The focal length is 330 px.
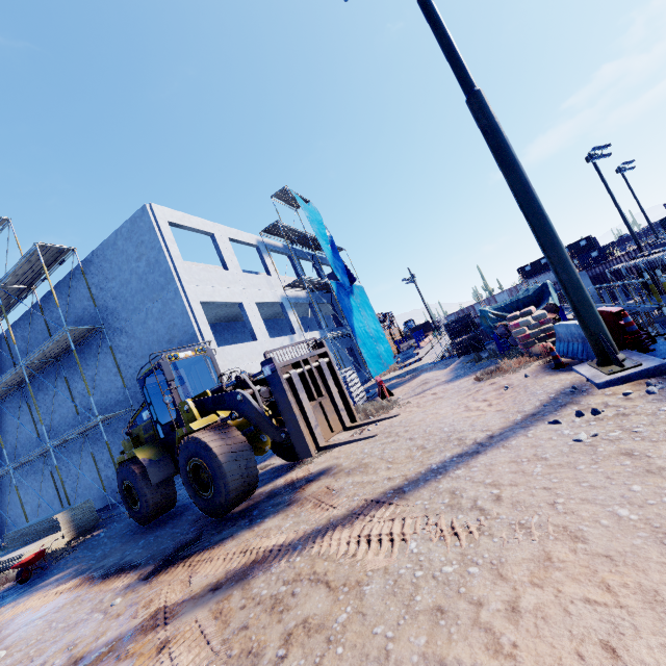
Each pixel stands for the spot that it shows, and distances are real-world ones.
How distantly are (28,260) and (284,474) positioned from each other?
15712 mm

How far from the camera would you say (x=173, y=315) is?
1432cm

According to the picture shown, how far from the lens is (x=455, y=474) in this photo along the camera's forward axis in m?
4.75

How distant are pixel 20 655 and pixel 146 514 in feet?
14.5

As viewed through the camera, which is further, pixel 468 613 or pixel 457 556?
pixel 457 556

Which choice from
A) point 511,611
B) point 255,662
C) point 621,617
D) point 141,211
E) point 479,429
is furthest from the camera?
point 141,211

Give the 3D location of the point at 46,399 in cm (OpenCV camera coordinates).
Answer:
(-1602, 369, 1861)

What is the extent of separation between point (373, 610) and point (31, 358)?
18578mm

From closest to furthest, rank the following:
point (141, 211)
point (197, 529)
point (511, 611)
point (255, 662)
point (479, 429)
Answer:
point (511, 611)
point (255, 662)
point (479, 429)
point (197, 529)
point (141, 211)

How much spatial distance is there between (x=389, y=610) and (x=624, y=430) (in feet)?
11.4

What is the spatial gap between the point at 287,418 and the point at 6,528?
89.8 feet

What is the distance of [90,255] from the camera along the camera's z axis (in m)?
16.2

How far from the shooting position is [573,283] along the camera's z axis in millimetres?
5918

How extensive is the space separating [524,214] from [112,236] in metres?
16.7

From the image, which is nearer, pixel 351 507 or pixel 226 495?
pixel 351 507

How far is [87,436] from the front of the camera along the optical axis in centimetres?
1738

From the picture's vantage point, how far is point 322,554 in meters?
4.11

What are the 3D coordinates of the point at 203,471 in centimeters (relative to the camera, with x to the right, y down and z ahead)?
(-287, 308, 737)

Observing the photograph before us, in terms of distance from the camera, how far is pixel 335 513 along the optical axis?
5.15 meters

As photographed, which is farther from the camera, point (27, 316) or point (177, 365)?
point (27, 316)

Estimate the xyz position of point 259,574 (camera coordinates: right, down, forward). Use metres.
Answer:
(-0.94, 3.10, 4.27)

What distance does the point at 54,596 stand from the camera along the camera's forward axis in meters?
6.92

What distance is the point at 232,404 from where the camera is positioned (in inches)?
306
